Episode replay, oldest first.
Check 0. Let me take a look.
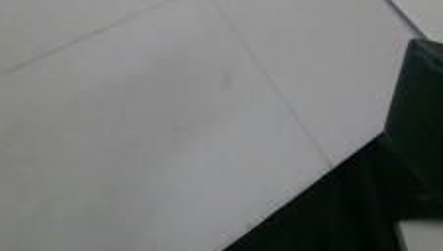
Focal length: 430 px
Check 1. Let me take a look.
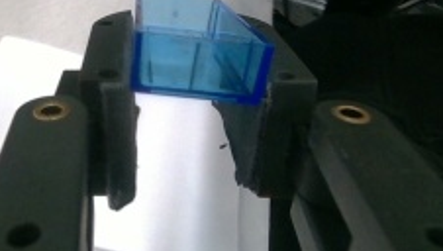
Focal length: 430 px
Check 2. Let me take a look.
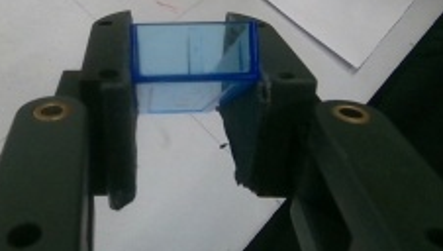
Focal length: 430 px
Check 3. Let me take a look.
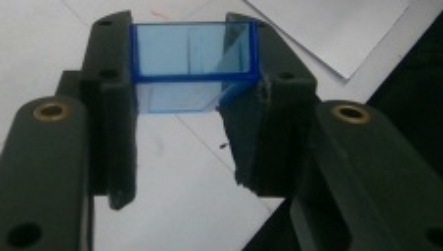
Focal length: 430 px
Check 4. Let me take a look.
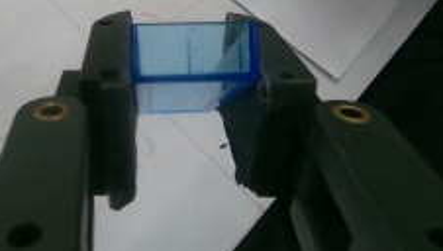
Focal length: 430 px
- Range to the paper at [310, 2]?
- 11.6 inches from the camera.
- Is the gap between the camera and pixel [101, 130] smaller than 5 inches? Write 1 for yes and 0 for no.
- 1
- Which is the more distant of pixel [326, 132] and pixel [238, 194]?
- The farther one is pixel [238, 194].
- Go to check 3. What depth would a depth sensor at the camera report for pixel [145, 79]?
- Maybe 3.8 inches.
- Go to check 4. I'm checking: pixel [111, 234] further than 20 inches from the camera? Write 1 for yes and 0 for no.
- 0
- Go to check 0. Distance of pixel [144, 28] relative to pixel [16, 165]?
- ~3.3 inches
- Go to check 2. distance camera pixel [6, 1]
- Looks like 8.2 inches.
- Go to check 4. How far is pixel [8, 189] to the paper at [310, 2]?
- About 10.6 inches.
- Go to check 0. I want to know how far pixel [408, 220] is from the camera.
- It's about 10.2 inches away.
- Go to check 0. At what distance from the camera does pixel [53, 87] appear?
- It's roughly 6.7 inches from the lens.
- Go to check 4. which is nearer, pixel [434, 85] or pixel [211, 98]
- Going with pixel [211, 98].
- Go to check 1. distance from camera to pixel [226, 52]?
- About 3.7 inches.
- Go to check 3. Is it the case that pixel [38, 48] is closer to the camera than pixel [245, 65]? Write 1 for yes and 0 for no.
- 0
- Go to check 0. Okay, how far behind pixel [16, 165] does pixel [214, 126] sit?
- Approximately 1.4 inches.
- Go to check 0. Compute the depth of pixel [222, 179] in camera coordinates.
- Pixel [222, 179] sits about 7.3 inches away.
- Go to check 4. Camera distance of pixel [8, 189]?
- Maybe 2.3 inches.
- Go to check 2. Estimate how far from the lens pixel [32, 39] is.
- 8.0 inches or so.
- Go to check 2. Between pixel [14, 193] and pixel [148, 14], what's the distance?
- Around 7.6 inches.
